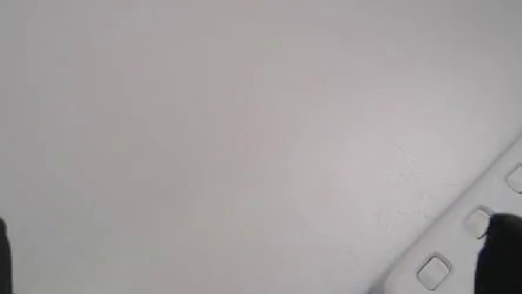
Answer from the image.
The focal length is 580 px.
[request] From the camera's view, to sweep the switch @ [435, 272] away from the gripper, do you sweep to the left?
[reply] no
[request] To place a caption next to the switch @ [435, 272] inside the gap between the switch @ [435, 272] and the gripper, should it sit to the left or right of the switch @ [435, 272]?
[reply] left
